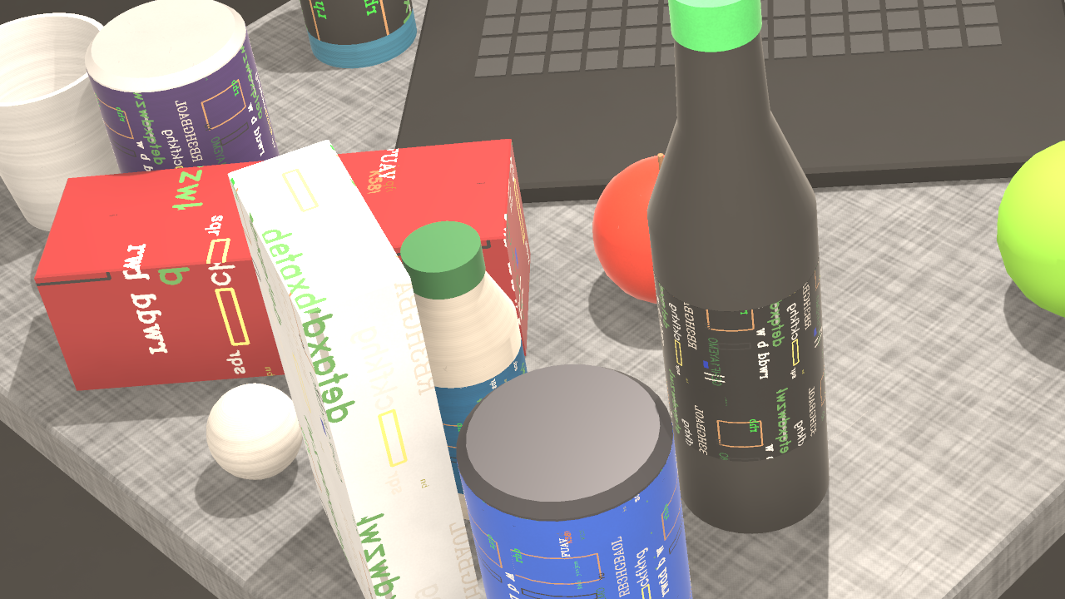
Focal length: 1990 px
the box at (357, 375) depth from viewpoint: 66.2 cm
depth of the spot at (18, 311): 93.9 cm
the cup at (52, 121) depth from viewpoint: 93.1 cm
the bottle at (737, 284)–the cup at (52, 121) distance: 38.8 cm
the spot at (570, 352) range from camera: 86.7 cm
